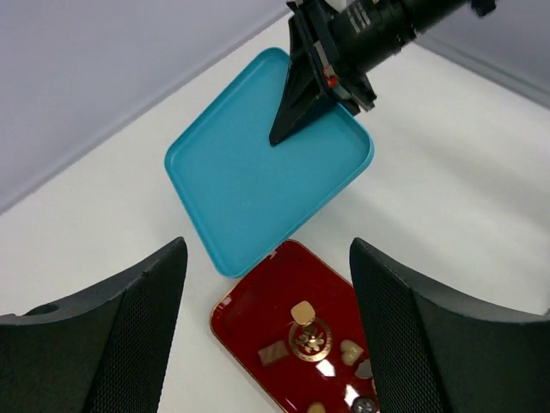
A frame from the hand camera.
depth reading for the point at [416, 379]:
8.5 cm
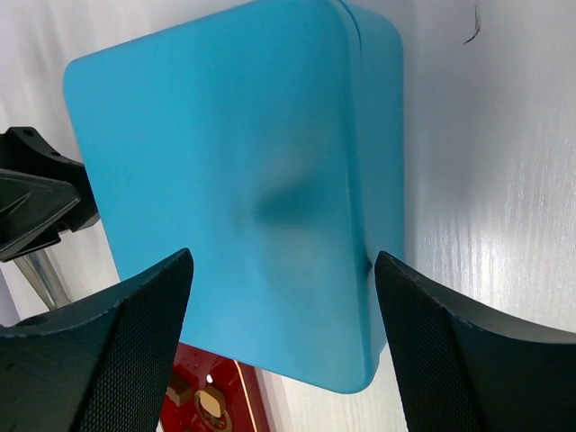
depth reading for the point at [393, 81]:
15.9 cm
